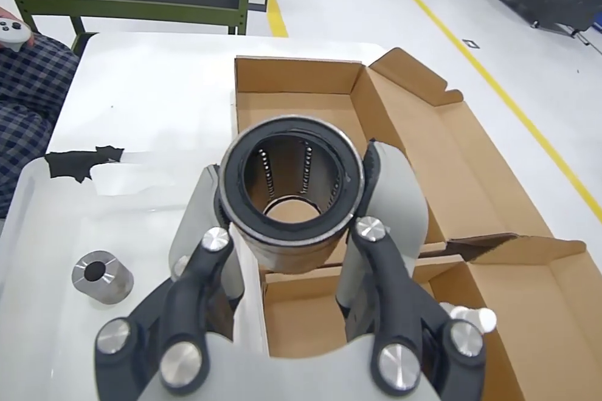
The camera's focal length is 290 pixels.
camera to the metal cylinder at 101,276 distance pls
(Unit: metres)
roughly 0.265 metres
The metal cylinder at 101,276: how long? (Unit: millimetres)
roughly 58 millimetres
